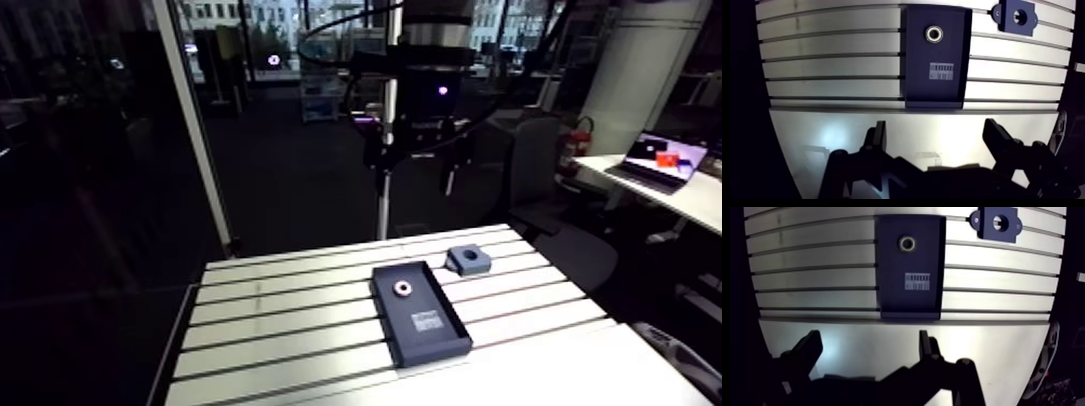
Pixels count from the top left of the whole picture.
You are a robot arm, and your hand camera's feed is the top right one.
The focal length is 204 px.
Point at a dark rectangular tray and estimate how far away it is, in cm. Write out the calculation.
Location: (936, 84)
Edges: (900, 55), (969, 58)
Size in the image = √((969 − 900)² + (58 − 55)²) = 69 px
True size ≈ 14.0 cm
Distance = focal length × true size / size in the image = 204 × 14.0 / 69 = 41.4 cm
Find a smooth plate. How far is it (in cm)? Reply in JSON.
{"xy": [904, 127], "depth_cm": 46.8}
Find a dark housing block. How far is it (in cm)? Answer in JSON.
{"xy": [1015, 17], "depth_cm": 36.3}
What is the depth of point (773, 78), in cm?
44.1
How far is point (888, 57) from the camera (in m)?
0.413
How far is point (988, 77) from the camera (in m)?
0.423
